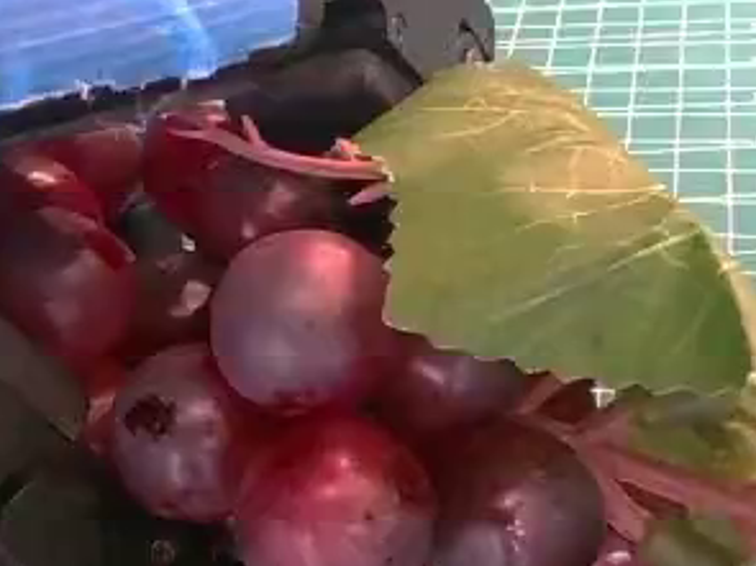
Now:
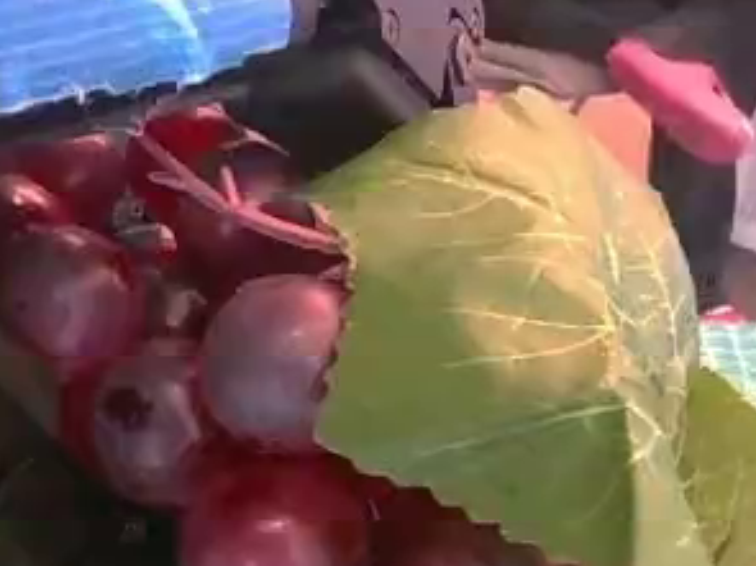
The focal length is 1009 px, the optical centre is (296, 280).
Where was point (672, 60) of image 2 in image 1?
out of view
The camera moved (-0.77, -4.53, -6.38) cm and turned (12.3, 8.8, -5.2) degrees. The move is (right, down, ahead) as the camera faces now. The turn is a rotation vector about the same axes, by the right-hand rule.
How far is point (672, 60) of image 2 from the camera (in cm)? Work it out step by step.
Match in image 1: out of view, so can't triangulate
Depth ≈ 164.5 cm
